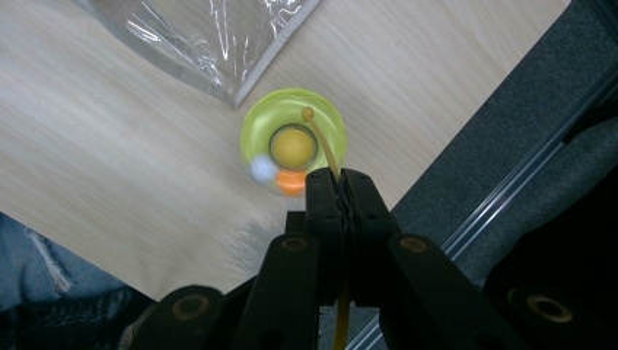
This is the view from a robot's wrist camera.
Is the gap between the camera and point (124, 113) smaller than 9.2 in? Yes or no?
no

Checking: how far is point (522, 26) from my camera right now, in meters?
approximately 0.365 m

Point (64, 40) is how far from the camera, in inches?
approximately 12.1 in

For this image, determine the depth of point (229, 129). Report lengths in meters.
approximately 0.346 m

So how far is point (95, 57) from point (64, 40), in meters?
approximately 0.030 m

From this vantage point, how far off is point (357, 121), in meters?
approximately 0.363 m

